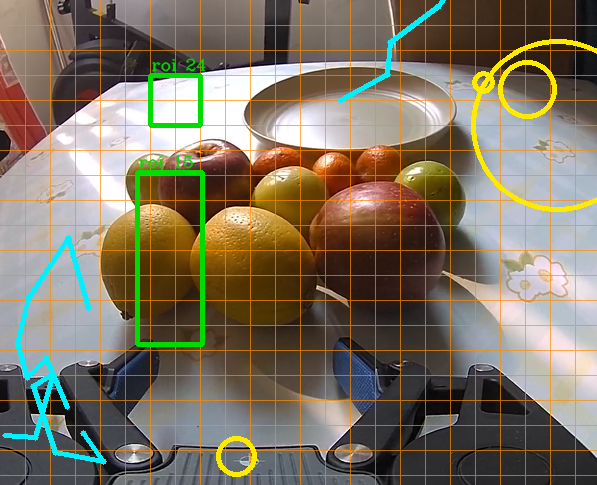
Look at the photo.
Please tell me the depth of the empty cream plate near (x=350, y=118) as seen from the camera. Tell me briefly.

Around 34.0 cm.

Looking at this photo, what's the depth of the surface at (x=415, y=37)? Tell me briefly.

About 50.1 cm.

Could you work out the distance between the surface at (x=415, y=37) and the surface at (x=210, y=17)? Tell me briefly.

My estimate is 85.8 cm.

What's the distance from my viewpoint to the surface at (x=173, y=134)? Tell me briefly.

37.9 cm, roughly.

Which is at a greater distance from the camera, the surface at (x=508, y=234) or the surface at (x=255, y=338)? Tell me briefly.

The surface at (x=508, y=234) is the farther one.

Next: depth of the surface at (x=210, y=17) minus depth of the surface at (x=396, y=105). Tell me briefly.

I'd say 71.8 cm.

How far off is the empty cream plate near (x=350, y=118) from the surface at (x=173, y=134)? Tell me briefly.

Close to 18.9 cm.

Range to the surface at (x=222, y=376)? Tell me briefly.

16.6 cm or so.

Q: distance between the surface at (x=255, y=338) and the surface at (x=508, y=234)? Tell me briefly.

I get 16.9 cm.

